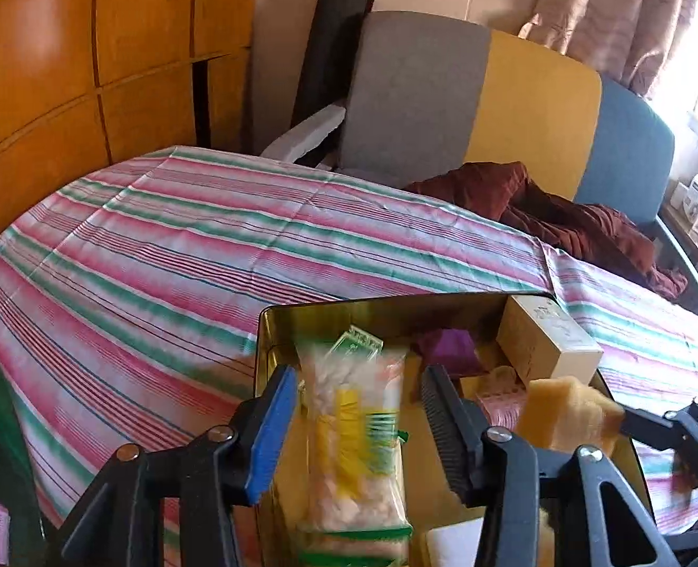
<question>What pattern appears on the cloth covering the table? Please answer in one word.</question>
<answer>Stripes</answer>
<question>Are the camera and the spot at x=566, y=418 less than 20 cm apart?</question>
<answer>yes</answer>
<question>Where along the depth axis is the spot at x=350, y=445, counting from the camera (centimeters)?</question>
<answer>17.2 cm</answer>
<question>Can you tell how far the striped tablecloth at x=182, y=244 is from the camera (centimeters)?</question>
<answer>36.1 cm</answer>
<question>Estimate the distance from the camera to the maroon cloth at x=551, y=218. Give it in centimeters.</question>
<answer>53.2 cm</answer>
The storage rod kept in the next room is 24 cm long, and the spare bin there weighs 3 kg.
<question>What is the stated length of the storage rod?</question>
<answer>24 cm</answer>
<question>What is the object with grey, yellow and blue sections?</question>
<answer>A chair</answer>
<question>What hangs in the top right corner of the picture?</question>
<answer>A curtain</answer>
